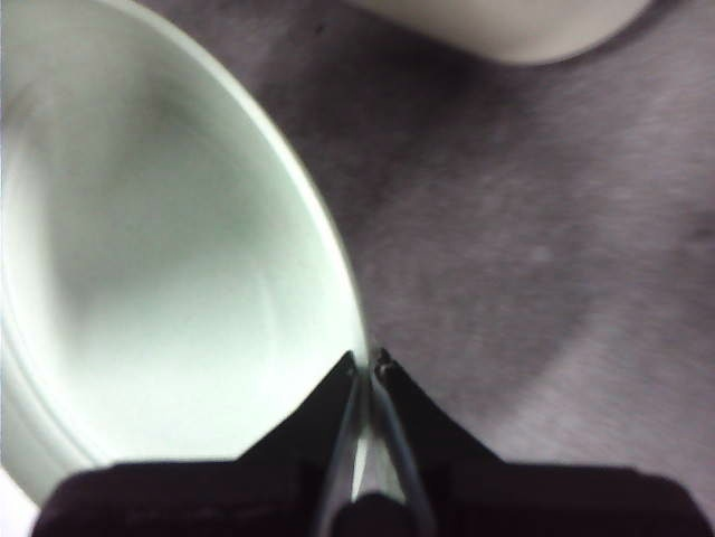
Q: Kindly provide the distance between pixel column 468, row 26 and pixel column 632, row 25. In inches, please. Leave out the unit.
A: 2.8
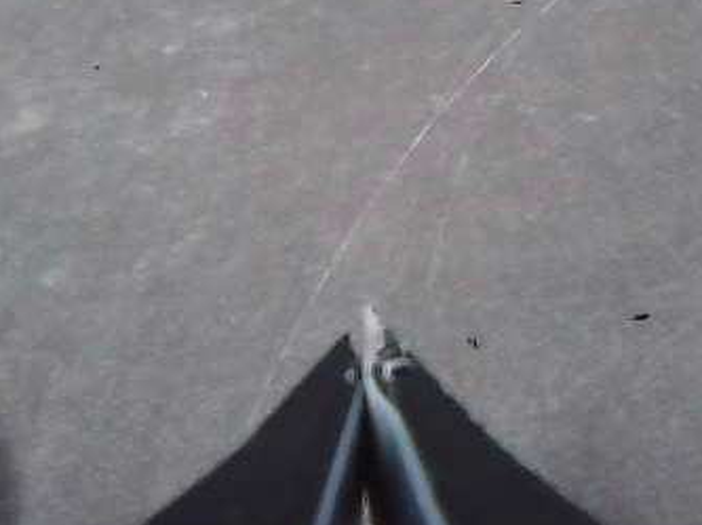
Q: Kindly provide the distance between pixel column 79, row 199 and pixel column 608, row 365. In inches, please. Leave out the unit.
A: 9.1
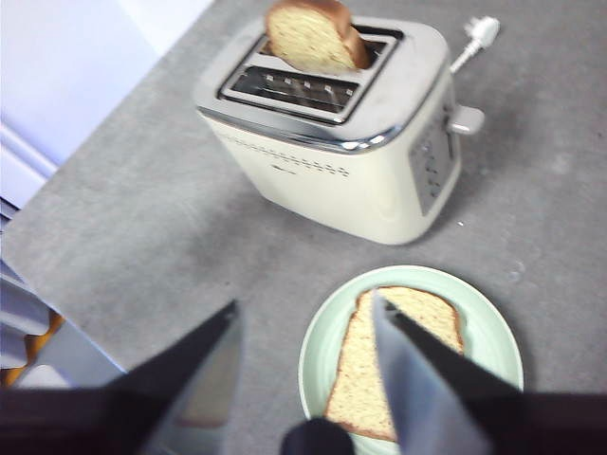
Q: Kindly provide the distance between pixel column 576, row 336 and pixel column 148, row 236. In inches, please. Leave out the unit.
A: 21.4
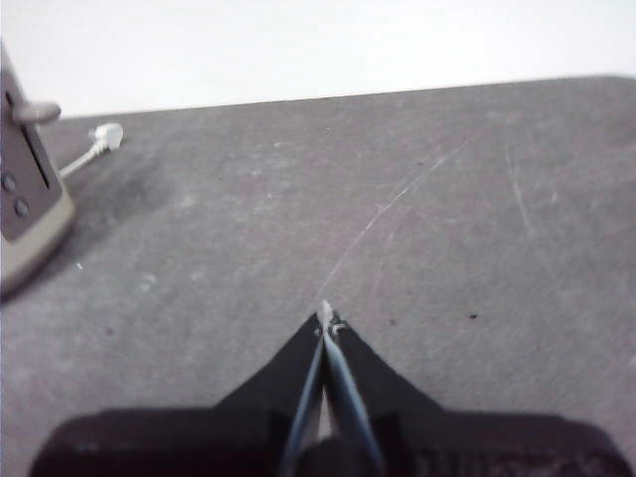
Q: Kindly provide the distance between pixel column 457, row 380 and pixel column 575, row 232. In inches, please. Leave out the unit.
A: 7.4
